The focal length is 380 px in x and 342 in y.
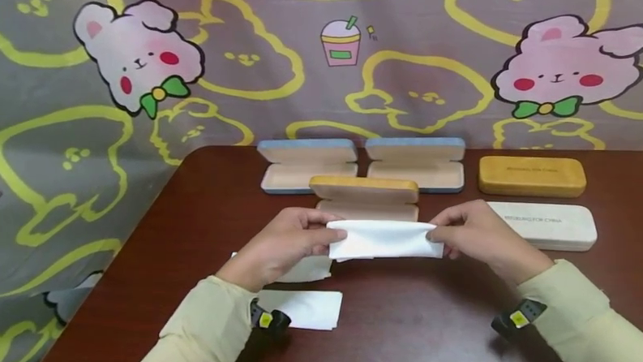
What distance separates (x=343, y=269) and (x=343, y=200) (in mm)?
119

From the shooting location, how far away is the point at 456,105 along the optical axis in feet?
1.90

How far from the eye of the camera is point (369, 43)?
1.728 feet

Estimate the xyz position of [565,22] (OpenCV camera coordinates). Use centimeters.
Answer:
(29.6, -21.5, 41.2)

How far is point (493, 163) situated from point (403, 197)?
0.513ft

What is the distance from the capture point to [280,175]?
2.242ft

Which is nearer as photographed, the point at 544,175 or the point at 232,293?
the point at 232,293

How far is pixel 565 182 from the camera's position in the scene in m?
0.52

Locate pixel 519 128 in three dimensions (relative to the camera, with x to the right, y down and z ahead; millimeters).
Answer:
(329, -96, 587)

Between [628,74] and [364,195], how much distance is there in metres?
0.41

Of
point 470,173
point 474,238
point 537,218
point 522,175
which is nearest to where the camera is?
point 474,238

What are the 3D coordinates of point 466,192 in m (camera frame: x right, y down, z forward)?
(0.236, 0.022, 0.597)

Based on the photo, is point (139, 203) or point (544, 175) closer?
point (544, 175)

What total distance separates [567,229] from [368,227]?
26.9 centimetres

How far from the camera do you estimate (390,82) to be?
0.57 m

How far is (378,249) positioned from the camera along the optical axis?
480mm

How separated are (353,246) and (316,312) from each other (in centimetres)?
11.0

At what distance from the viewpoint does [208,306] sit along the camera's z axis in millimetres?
408

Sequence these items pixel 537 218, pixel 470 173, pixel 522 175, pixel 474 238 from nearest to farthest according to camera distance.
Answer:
pixel 474 238 < pixel 537 218 < pixel 522 175 < pixel 470 173

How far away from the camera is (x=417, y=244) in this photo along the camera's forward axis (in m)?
0.47

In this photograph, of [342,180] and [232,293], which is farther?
[342,180]

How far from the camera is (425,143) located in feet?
1.88

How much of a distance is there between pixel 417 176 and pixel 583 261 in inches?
11.67
